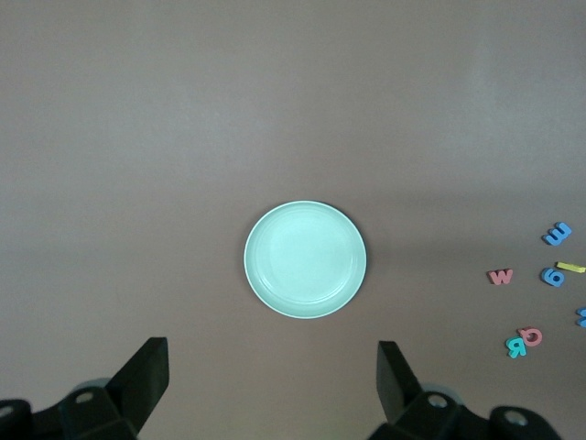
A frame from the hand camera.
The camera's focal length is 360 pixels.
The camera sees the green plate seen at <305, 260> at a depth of 60.3 centimetres.
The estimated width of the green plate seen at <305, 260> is 20.1 centimetres.
